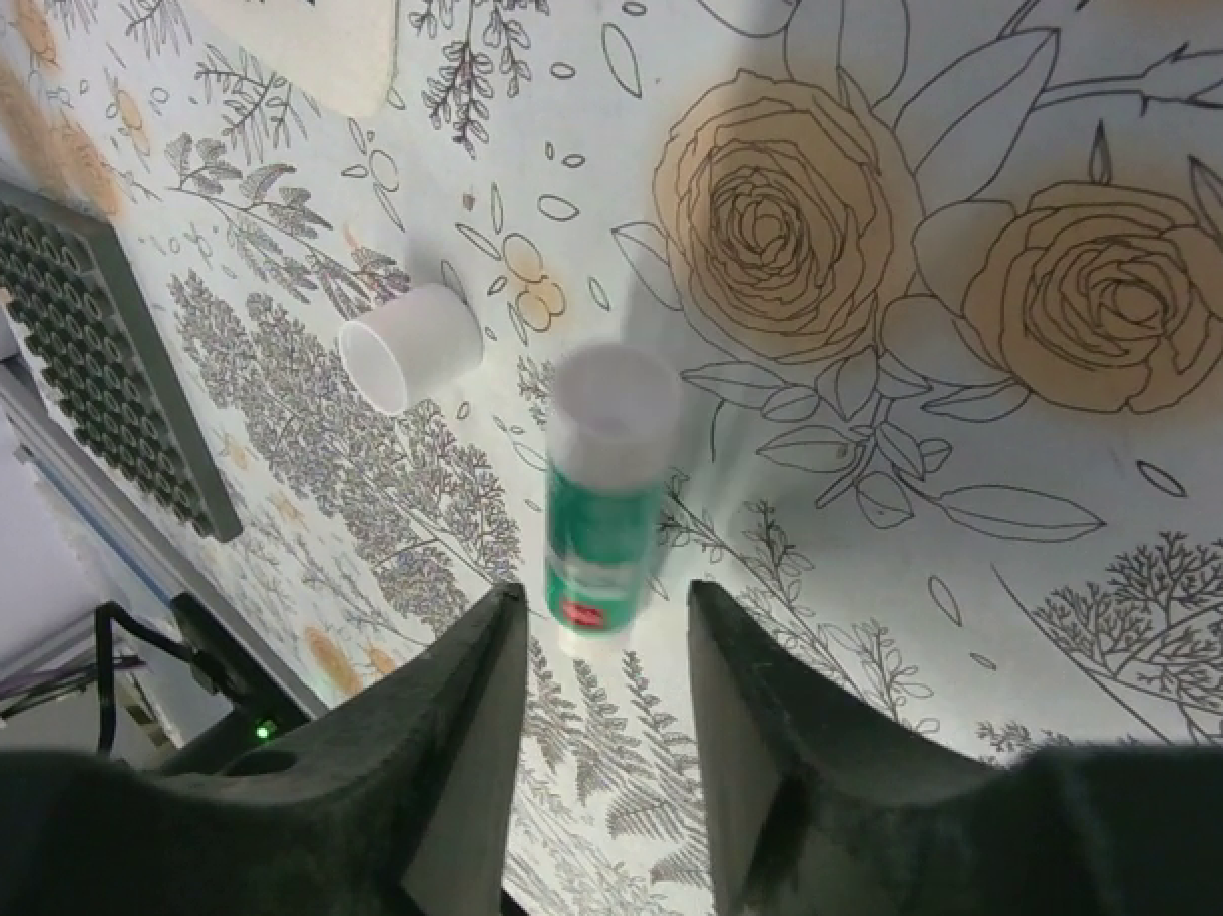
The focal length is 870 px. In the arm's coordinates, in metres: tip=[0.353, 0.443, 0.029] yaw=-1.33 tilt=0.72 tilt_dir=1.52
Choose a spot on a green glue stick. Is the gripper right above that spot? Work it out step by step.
Green glue stick: at (612, 429)
Spot straight below the gripper: (625, 581)
Offset right in the picture ≈ 0.003 m
Offset up in the picture ≈ 0.037 m
Picture right, in the arm's axes = (cos(yaw), sin(yaw)) = (cos(-1.33), sin(-1.33)) = (0.238, -0.971)
Picture up, in the arm's axes = (-sin(yaw), cos(yaw)) = (0.971, 0.238)
Move = offset right × picture right + offset up × picture up = 0.003 × (0.238, -0.971) + 0.037 × (0.971, 0.238) = (0.037, 0.006) m
Target = tip + move = (0.353, 0.443) + (0.037, 0.006) = (0.390, 0.449) m
Length of the move = √(0.037² + 0.006²) = 0.037 m
Lined up (within 0.02 m)? 0.037 ≥ 0.02, so no
